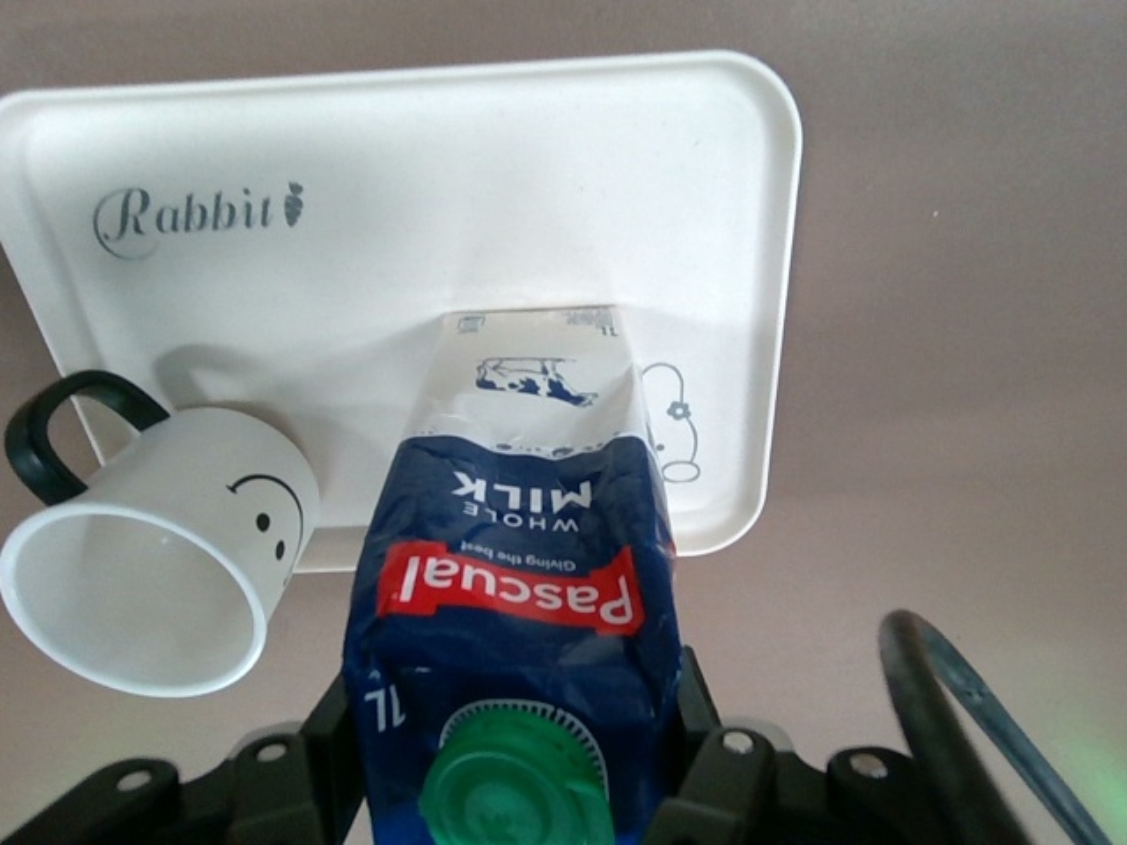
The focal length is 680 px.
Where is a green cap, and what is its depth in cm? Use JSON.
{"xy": [515, 789], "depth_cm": 10.3}
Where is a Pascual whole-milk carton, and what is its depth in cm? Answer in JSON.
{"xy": [511, 597], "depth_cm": 11.7}
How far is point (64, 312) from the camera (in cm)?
28.1
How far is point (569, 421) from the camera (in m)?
0.166
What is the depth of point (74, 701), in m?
0.408
